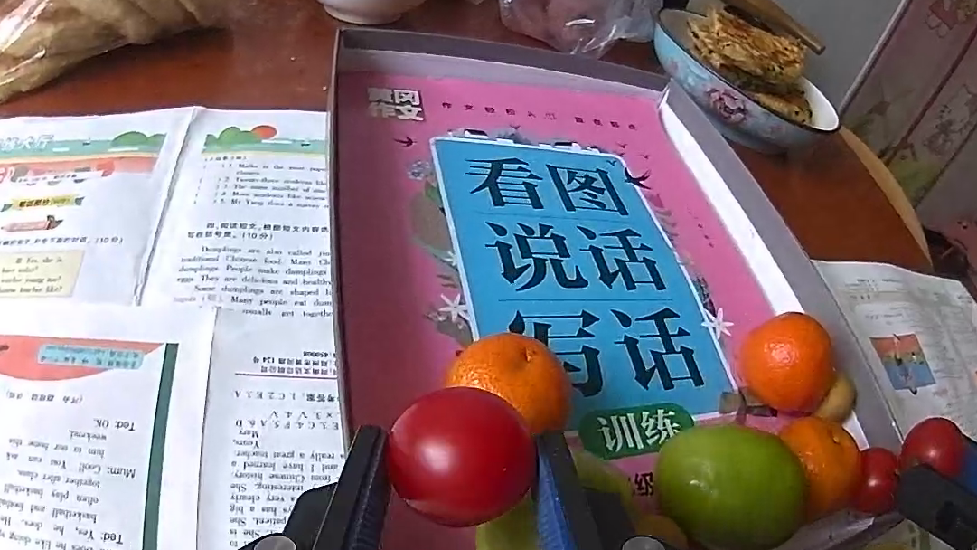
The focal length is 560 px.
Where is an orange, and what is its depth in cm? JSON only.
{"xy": [514, 368], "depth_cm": 16.5}
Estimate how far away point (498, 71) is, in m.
0.323
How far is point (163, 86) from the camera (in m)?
0.283
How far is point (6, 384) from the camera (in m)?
0.155
